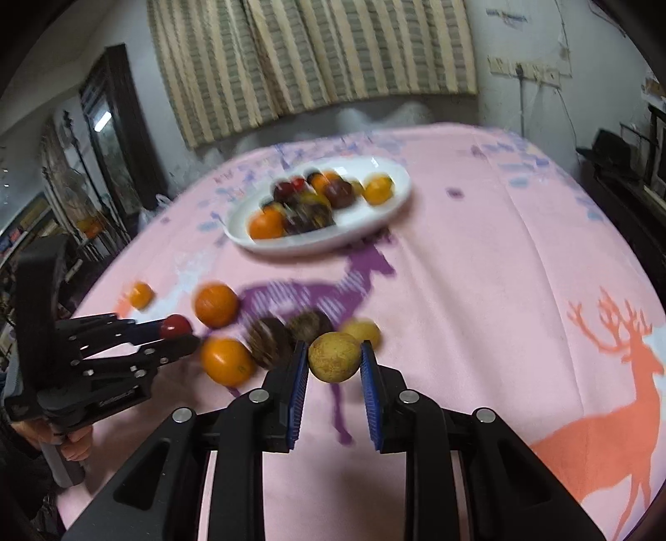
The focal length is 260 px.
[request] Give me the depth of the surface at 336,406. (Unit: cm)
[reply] 15.2
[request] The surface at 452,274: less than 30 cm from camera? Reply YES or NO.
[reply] YES
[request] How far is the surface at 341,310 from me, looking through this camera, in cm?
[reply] 20.9
